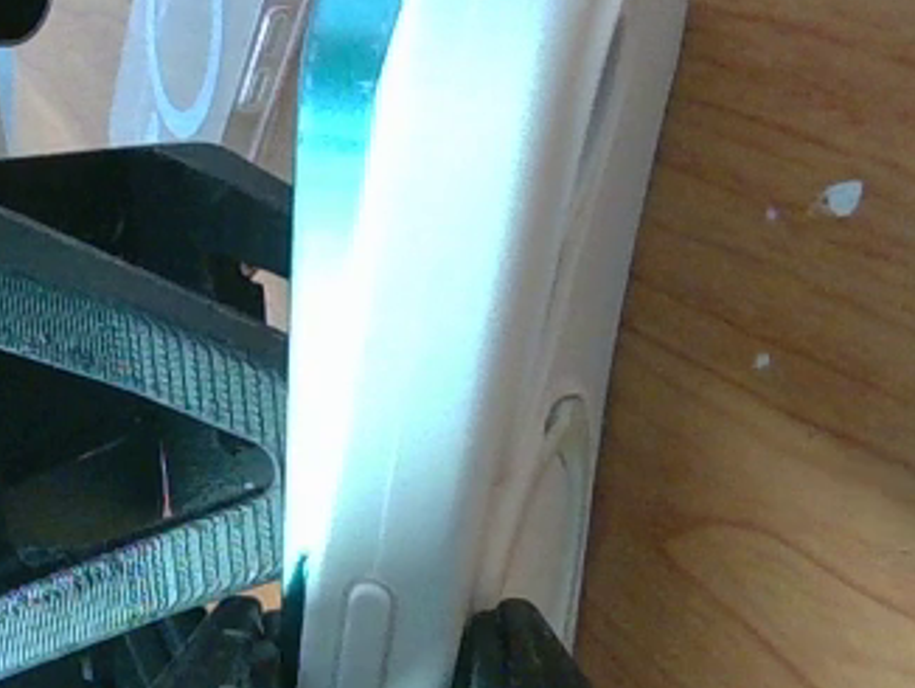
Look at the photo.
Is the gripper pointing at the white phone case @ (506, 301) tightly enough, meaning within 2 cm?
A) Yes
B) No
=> B) No
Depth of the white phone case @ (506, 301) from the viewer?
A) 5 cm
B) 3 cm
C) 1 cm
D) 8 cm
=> D) 8 cm
